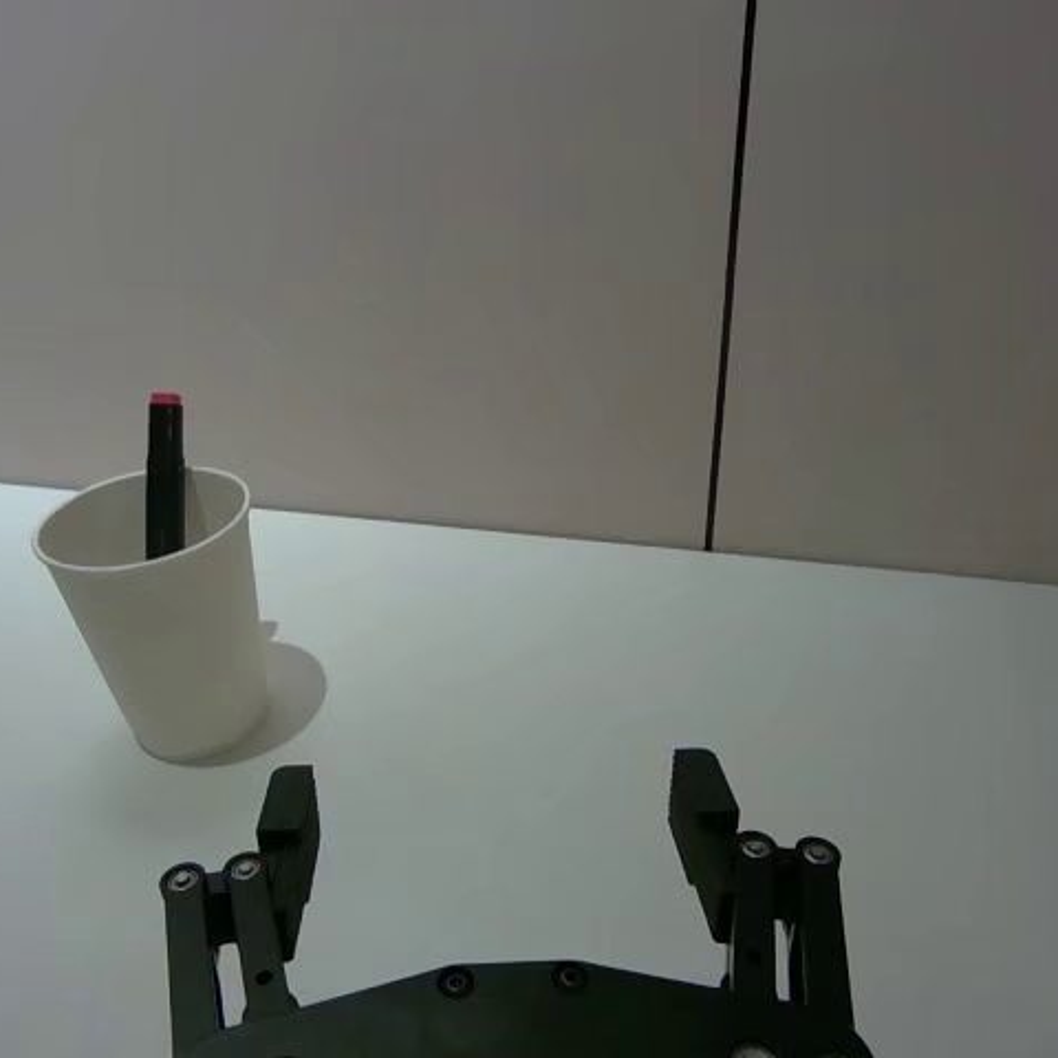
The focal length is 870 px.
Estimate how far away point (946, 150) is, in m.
0.391
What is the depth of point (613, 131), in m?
0.427
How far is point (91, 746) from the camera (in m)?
0.414
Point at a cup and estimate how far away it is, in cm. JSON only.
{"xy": [170, 629], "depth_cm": 35.1}
